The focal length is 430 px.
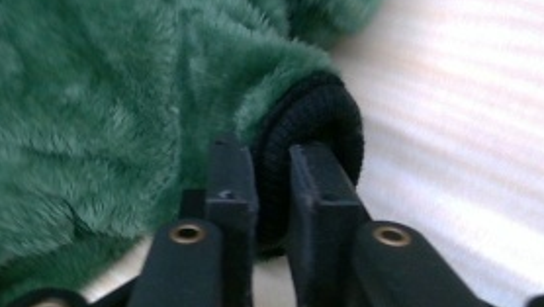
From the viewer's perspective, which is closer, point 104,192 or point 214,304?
point 214,304

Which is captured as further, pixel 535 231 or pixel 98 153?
pixel 535 231

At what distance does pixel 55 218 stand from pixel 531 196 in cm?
13.7

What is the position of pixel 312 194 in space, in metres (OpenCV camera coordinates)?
(0.007, 0.007, 0.078)

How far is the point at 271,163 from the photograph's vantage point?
92 millimetres

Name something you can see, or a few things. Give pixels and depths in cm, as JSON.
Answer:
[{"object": "black ribbed cuff", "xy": [308, 130], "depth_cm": 9.5}, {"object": "green garment", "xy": [92, 114], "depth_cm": 11.2}]

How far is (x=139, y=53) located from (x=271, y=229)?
57mm

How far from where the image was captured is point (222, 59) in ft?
0.337

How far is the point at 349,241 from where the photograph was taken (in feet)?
0.250

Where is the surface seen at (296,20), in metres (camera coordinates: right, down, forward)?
(0.008, -0.045, 0.145)

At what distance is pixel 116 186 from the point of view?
0.107m

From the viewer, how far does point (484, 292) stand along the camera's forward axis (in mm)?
126

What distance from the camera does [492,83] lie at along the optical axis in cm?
15.6

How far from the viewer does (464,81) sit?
0.157 metres

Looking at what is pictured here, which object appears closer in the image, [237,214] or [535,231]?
[237,214]

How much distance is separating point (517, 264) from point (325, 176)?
78 millimetres

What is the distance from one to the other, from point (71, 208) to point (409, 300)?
8.6cm

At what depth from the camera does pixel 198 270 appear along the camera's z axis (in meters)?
0.062
